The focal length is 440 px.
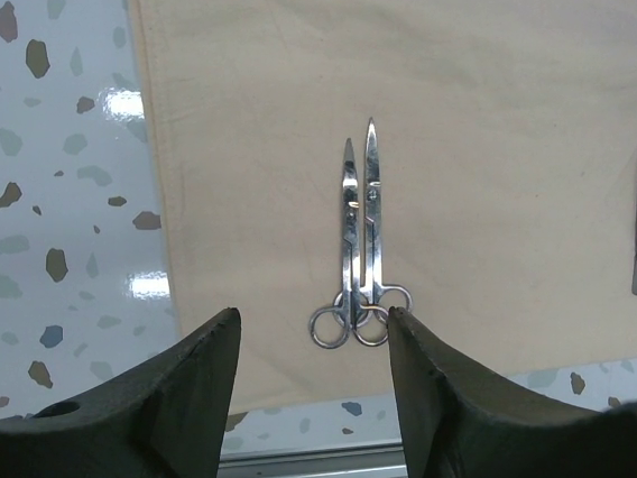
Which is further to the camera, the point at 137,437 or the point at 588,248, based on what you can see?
the point at 588,248

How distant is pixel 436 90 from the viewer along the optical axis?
0.276 metres

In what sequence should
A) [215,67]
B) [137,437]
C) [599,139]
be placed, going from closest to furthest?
[137,437] → [215,67] → [599,139]

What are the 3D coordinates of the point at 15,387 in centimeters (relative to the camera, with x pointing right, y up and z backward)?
(-18.9, -9.3, -27.9)

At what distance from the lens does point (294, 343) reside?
291 millimetres

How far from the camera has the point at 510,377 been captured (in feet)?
1.023

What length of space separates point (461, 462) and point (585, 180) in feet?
0.956

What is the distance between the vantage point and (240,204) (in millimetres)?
275

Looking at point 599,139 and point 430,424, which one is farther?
point 599,139

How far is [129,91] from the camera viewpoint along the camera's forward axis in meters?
0.261

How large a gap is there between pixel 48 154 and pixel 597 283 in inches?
14.70

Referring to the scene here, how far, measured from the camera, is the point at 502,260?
297 millimetres

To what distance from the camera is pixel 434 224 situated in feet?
0.947

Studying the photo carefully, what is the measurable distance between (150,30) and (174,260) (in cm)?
13.6

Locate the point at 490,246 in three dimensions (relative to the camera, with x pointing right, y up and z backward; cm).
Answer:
(11.8, -0.5, -29.5)

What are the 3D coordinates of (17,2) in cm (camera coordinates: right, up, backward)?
(-16.7, 13.1, -24.9)

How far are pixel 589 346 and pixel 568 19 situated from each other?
231mm

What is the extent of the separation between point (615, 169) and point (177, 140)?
295mm

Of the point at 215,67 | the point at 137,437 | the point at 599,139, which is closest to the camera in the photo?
the point at 137,437

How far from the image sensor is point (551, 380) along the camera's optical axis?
31.8 cm

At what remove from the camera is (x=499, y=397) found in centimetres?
7.2

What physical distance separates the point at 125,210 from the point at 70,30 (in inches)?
4.14

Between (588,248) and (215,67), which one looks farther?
(588,248)
